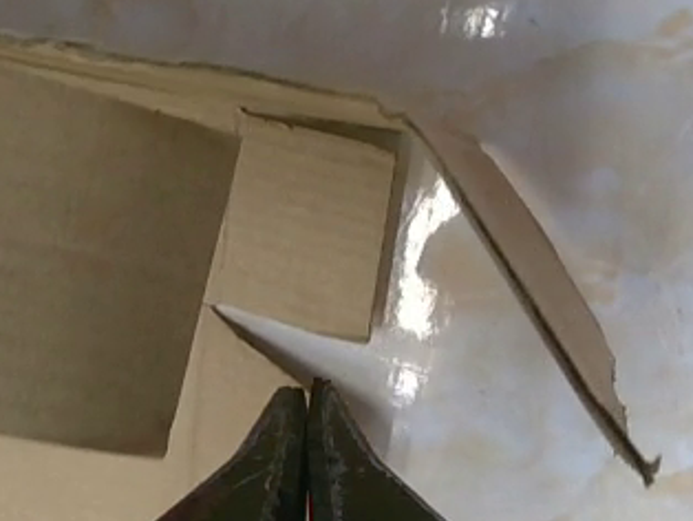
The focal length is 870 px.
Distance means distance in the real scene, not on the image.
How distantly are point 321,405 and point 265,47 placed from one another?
0.294 ft

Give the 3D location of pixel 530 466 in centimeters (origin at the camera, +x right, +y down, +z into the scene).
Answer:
(4.1, 4.6, 19.4)

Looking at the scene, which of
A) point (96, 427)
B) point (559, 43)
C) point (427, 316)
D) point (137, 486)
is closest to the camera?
point (96, 427)

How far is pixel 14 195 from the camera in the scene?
11.0cm

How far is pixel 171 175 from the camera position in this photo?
4.61 inches

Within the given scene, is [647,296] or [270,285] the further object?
[270,285]

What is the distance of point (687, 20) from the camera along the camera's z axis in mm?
162

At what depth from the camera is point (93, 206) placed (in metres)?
0.113

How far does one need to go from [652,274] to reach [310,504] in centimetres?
10.3

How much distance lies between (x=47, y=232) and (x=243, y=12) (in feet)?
0.304

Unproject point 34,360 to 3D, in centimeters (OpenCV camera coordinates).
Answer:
(-4.1, 1.3, 11.2)

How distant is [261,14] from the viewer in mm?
187

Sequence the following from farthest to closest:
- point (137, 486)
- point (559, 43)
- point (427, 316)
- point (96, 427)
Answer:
point (137, 486) → point (427, 316) → point (559, 43) → point (96, 427)

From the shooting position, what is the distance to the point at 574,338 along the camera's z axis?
0.595 feet

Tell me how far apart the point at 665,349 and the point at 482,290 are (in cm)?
3.9

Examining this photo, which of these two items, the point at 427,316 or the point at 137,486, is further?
the point at 137,486

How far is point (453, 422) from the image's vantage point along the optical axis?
19.7cm

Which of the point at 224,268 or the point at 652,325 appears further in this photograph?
the point at 224,268

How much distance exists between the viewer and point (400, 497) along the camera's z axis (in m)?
0.094

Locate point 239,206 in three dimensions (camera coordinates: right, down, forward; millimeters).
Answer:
(-24, -12, 197)

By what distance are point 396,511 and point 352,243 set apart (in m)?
0.106

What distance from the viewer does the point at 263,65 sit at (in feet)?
0.621
